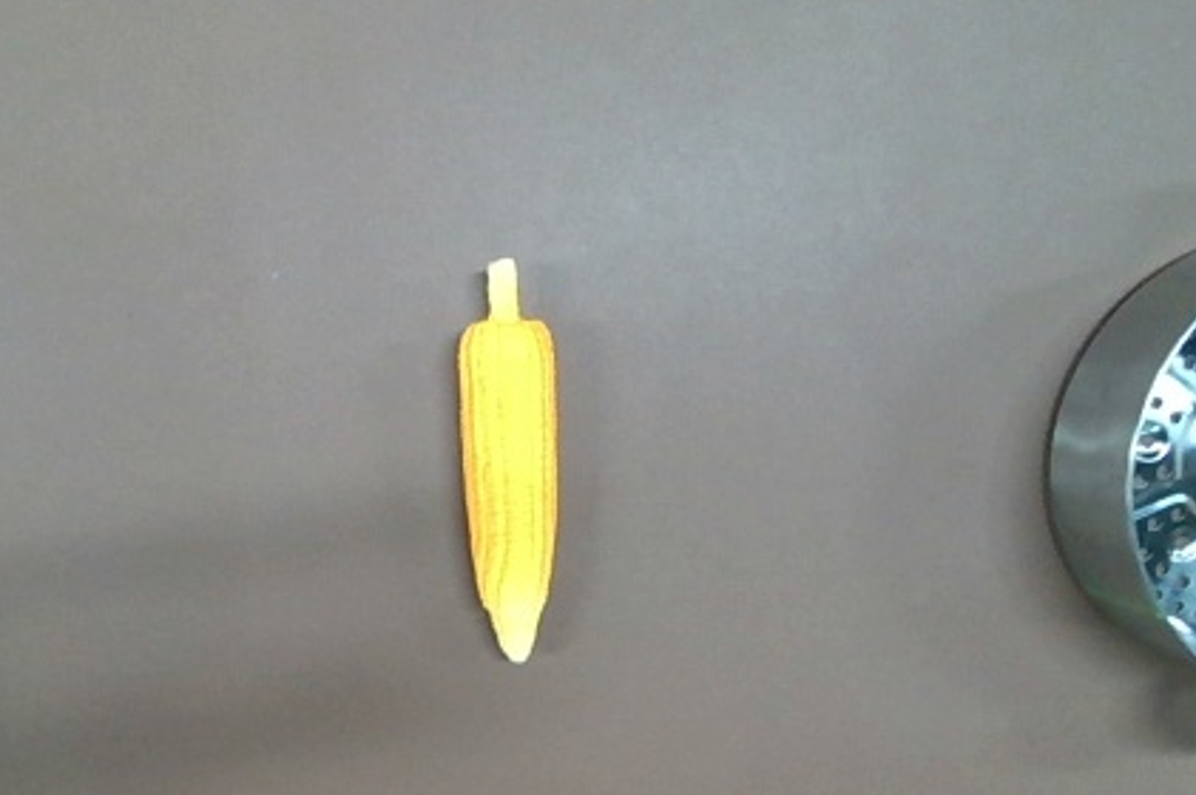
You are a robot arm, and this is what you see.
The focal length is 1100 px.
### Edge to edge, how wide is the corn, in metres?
0.049 m

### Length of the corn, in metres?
0.206 m

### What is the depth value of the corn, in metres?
0.544 m

